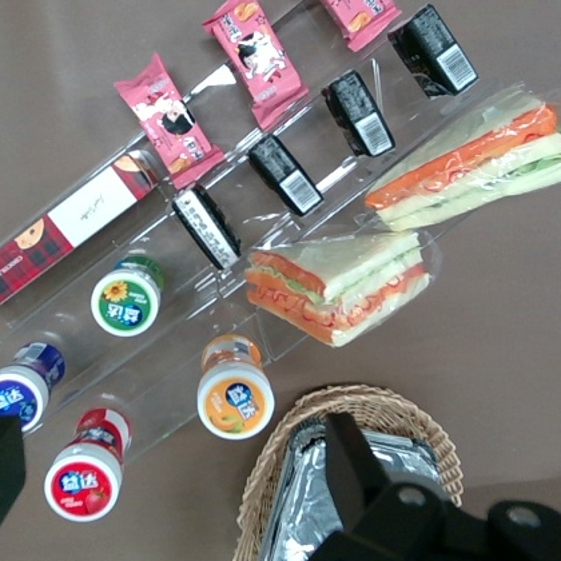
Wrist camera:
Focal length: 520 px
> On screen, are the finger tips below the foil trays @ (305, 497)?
no
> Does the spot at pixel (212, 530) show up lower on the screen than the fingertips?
yes
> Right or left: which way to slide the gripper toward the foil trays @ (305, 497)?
right
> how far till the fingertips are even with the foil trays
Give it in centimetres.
33.0
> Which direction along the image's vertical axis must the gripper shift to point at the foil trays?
down
